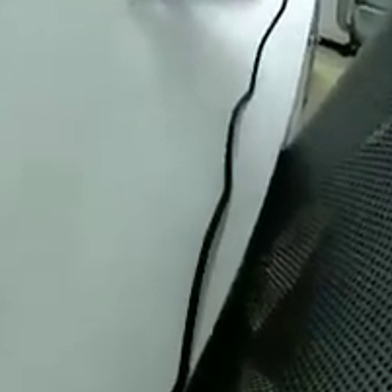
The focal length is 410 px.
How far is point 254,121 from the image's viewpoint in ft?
0.99

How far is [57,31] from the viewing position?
0.42m

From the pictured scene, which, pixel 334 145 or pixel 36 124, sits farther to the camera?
pixel 36 124

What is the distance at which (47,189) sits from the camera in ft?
0.79

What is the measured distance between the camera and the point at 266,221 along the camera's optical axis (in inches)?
9.41

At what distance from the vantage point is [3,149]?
0.27 m

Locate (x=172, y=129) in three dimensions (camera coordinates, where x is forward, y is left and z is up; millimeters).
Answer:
(288, 14, 46)

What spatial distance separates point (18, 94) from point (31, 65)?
5.7 centimetres

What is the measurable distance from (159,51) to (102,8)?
154mm

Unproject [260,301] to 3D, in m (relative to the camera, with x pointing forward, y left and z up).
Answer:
(0.199, -0.033, -0.049)

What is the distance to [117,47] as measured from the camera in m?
0.39

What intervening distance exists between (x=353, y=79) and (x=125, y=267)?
7.09 inches

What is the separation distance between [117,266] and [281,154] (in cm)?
14.1

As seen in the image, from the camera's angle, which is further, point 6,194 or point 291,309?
point 6,194

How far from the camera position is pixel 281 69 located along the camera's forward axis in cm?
36.7

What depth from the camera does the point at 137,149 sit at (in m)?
0.27

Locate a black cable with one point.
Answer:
[227, 178]

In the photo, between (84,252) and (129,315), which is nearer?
(129,315)
